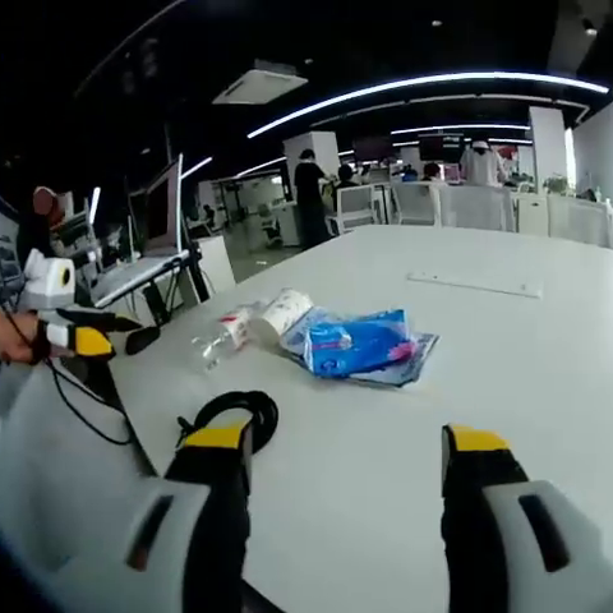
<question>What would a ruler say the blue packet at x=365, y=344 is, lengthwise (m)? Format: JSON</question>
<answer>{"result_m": 0.14}</answer>
